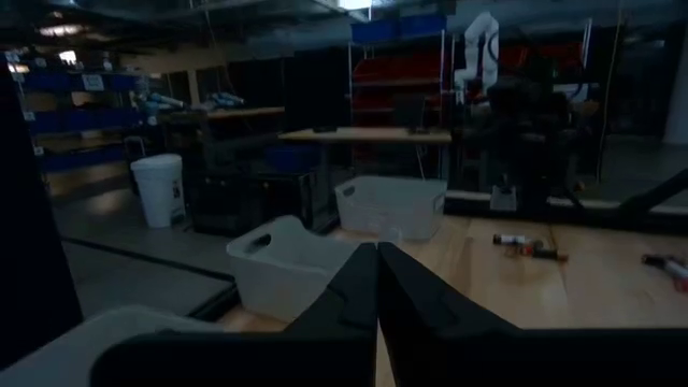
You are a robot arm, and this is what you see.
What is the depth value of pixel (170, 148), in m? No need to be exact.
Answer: Around 3.65m.
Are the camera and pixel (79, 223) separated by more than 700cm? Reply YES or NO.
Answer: NO
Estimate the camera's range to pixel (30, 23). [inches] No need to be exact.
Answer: It's 155in away.
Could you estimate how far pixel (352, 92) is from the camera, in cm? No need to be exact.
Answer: About 400cm.
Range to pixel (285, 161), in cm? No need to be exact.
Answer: About 346cm from the camera.
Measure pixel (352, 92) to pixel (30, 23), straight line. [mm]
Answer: approx 3737mm
